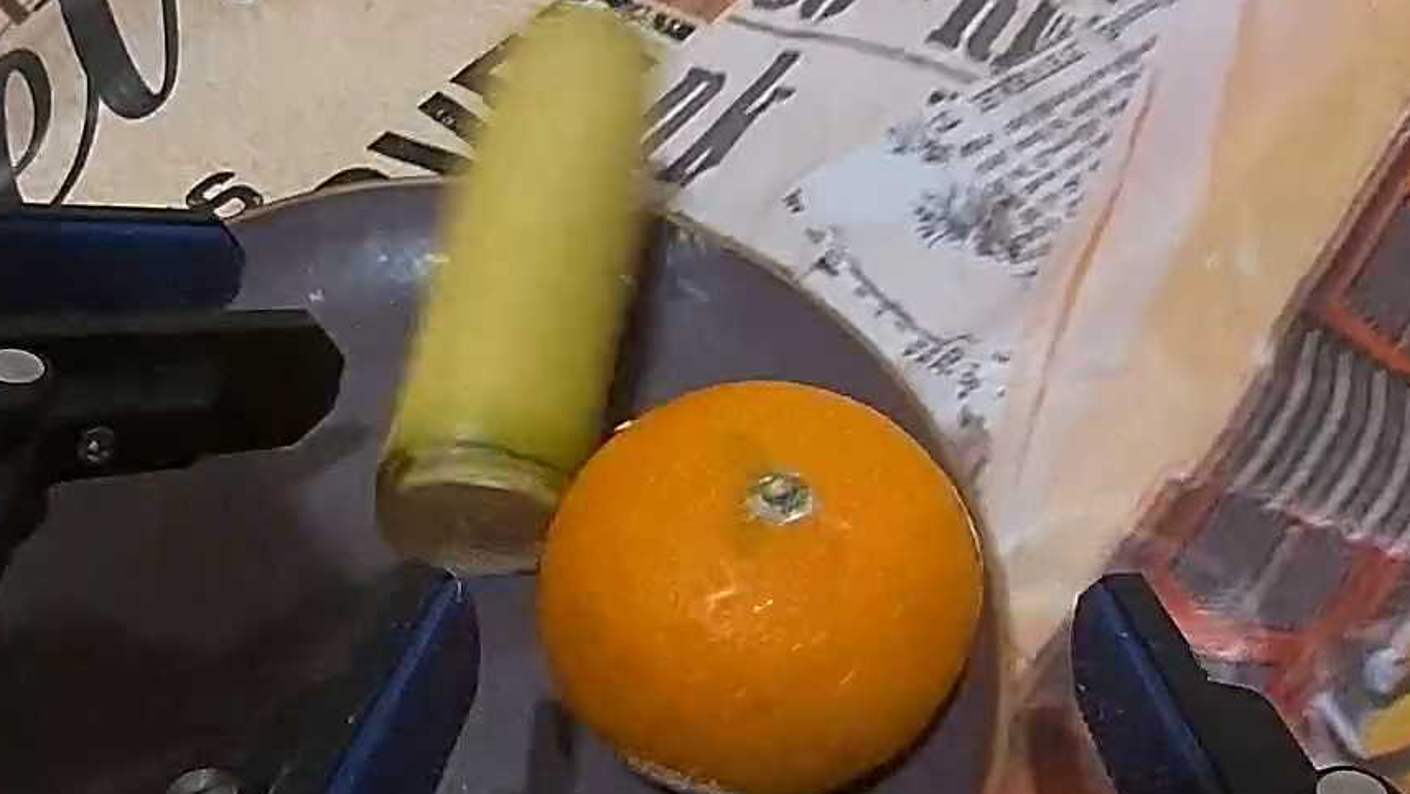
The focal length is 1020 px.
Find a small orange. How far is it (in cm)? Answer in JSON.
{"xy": [758, 597], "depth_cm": 12.7}
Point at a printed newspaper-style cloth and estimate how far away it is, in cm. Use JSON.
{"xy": [1214, 121], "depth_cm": 23.7}
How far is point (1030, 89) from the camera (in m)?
0.250
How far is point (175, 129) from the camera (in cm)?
24.2
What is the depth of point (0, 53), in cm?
22.3
